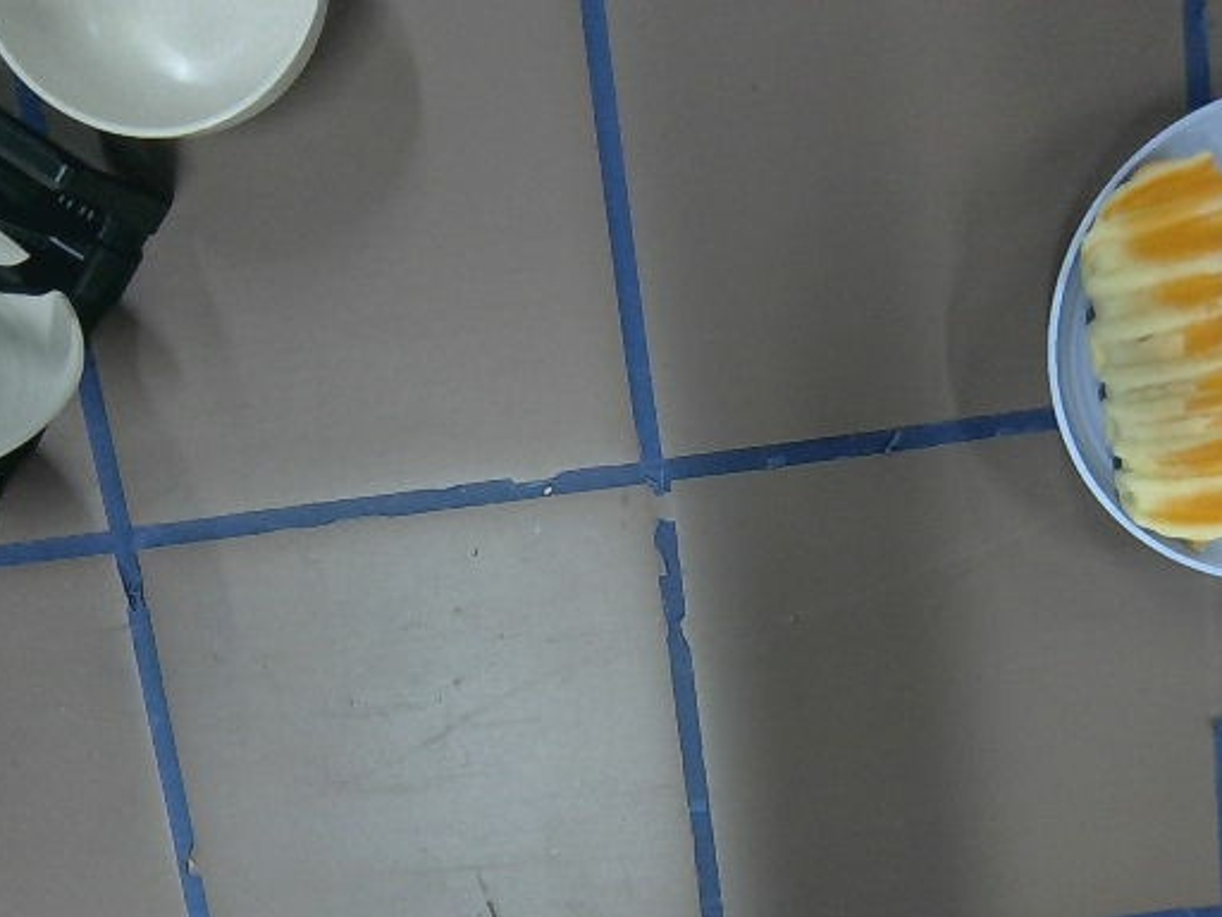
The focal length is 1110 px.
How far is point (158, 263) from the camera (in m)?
0.477
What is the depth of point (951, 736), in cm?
50.5
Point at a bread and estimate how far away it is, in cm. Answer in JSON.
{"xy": [1170, 256], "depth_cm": 41.9}
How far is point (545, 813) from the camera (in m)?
0.515
